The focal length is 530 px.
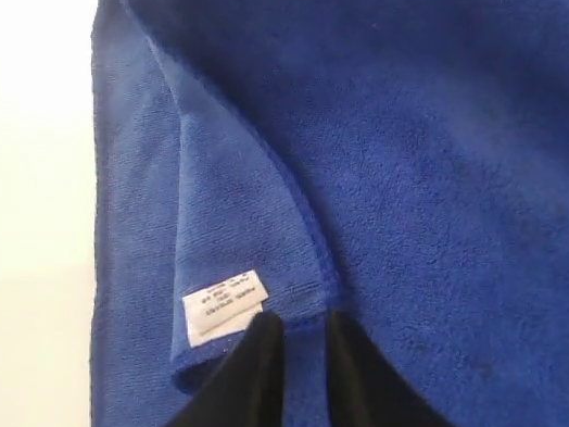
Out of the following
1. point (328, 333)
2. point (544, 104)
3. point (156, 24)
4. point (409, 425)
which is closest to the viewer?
point (409, 425)

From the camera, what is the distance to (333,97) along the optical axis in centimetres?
19.5

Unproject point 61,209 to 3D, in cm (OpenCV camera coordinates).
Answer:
(-10.2, -0.2, 24.9)

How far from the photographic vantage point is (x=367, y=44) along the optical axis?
0.624 feet

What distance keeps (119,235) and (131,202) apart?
0.55 inches

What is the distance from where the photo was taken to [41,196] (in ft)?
0.841

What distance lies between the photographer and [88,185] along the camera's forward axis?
247 millimetres

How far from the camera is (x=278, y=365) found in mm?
102

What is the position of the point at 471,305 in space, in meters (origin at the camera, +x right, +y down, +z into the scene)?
(0.056, 0.028, 0.160)

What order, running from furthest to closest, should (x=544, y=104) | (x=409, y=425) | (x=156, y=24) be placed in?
(x=156, y=24), (x=544, y=104), (x=409, y=425)

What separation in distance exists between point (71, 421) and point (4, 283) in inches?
2.95

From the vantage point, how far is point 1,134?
10.99 inches

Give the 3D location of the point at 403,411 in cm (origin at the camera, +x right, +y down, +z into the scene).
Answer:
(1.7, 2.8, 7.7)

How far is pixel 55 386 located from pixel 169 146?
0.110 metres

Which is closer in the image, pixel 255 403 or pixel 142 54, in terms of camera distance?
pixel 255 403

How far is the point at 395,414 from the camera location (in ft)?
0.251

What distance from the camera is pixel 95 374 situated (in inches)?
8.13

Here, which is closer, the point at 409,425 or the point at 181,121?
the point at 409,425

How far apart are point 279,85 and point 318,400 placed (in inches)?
4.47

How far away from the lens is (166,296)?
0.665 ft

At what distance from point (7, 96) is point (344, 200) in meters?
0.202

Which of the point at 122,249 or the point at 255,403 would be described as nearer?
the point at 255,403

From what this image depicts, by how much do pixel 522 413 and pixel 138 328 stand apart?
134 millimetres
